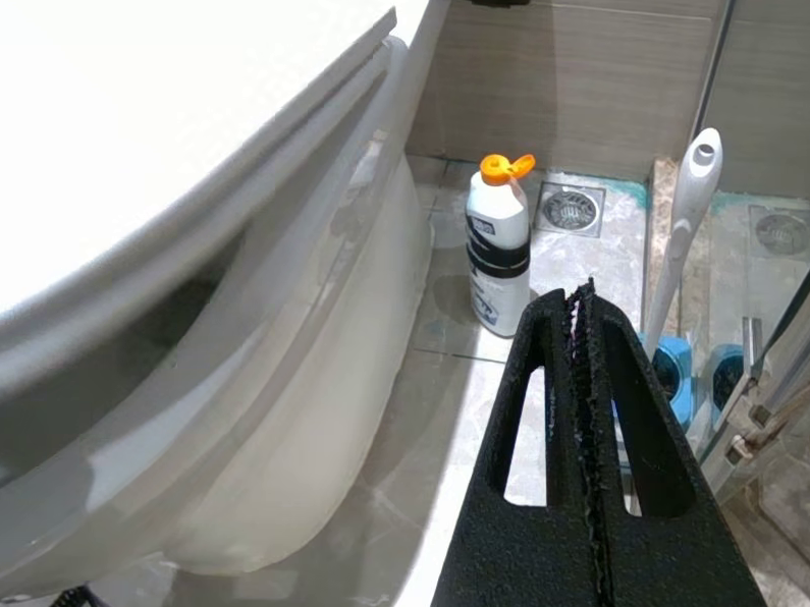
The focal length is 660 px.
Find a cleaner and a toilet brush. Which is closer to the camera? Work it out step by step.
Cleaner: at (498, 254), depth ≈ 70.7 cm
Toilet brush: at (689, 223), depth ≈ 44.7 cm
Compare the depths: 44.7 < 70.7
Closer: toilet brush
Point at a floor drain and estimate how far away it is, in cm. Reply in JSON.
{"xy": [571, 208], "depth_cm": 95.7}
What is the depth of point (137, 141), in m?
0.37
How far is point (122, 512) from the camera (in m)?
0.34
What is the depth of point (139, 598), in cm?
66.6
